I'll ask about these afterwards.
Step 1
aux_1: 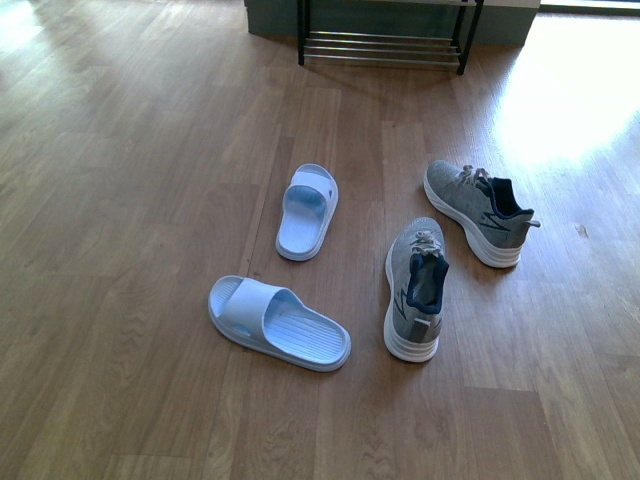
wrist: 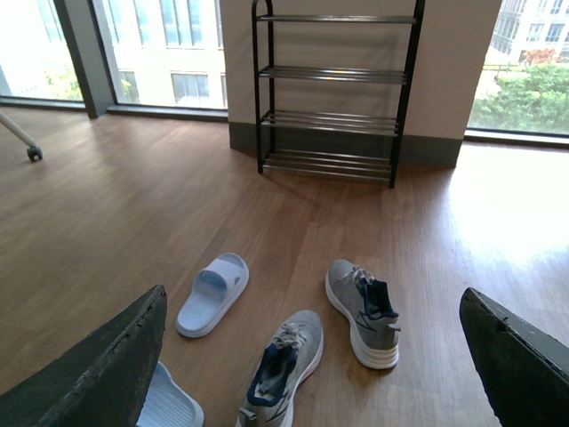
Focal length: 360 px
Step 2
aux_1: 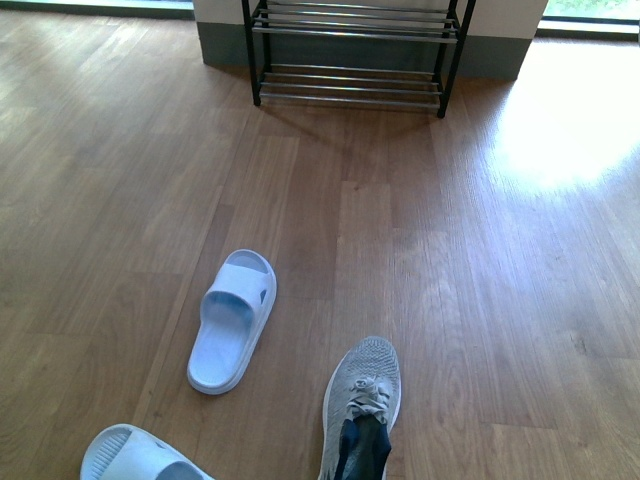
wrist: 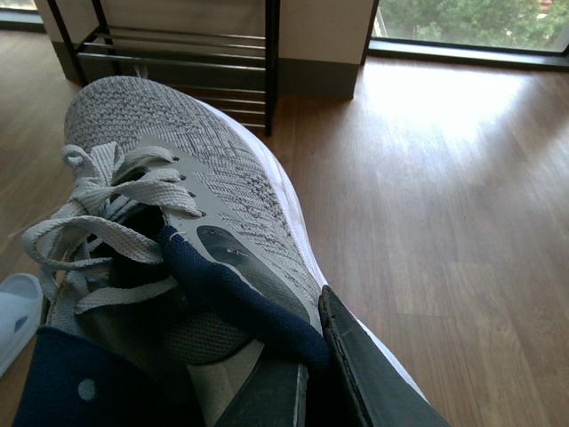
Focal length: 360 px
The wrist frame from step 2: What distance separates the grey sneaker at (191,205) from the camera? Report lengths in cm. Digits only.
11.4

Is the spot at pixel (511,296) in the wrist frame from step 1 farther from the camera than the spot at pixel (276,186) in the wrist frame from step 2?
yep

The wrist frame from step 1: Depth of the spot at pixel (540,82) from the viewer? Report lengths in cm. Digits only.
157.0

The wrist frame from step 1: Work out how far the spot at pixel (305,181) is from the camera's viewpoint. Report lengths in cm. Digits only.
129.9

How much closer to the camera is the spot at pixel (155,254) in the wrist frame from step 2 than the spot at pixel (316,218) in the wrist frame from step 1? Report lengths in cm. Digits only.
97.8

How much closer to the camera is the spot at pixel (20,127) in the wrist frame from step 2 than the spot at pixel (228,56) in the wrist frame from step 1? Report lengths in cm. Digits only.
41.0

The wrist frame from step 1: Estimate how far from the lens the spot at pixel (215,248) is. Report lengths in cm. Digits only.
95.7

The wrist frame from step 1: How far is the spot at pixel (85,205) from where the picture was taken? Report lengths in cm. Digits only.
116.0

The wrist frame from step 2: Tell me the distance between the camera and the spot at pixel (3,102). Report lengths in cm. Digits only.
101.0

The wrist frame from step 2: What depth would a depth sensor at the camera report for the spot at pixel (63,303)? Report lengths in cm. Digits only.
11.1

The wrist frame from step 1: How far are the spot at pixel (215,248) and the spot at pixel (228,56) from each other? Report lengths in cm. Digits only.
80.8

